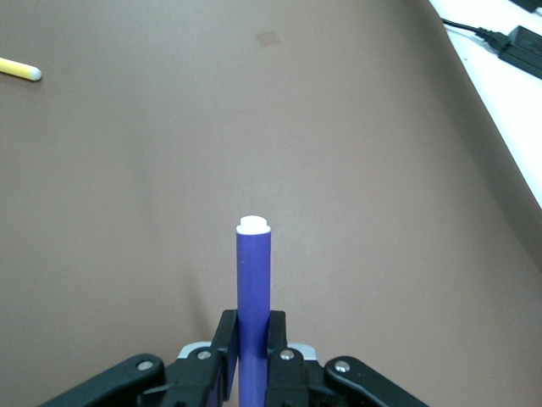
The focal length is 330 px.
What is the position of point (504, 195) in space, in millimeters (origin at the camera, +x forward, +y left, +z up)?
(443, -314, 16)

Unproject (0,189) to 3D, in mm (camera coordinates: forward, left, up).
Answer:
(365, 306, 20)

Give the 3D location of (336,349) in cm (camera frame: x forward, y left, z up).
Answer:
(36.4, -7.0, -15.8)

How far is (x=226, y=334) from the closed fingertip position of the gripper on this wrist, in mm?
30

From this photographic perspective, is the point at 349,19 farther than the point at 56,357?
Yes

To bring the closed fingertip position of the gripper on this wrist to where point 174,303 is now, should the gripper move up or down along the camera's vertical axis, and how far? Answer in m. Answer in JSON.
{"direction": "down", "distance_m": 0.043}

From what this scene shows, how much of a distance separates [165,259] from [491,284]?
1.301 ft

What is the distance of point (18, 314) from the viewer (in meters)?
0.34

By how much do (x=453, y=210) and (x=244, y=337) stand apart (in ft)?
1.24

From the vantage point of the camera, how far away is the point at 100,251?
14.19 inches

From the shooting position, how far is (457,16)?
52.9 centimetres

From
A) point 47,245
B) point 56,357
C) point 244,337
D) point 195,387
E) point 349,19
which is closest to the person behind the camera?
point 195,387

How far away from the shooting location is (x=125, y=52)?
42.9 cm

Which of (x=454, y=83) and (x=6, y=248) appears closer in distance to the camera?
(x=6, y=248)

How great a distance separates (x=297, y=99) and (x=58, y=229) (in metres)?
0.33

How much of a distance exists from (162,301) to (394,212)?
0.30 m

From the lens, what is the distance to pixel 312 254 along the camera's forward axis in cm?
38.9

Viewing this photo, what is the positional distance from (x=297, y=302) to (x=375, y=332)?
96 millimetres

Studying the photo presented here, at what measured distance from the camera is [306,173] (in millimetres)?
416

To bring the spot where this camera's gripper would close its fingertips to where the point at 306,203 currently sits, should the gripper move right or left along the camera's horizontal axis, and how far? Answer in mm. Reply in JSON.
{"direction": "right", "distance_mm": 50}

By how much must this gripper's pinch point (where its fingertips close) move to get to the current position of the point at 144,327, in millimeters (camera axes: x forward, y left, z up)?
(182, 127, -65)

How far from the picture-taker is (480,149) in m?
0.46

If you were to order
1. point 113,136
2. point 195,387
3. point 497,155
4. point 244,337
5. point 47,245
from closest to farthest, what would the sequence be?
point 195,387
point 244,337
point 47,245
point 113,136
point 497,155

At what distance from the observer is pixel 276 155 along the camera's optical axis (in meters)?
0.42

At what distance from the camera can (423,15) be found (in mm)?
511

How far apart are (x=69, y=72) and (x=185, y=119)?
6.24 inches

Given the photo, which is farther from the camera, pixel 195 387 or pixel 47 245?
pixel 47 245
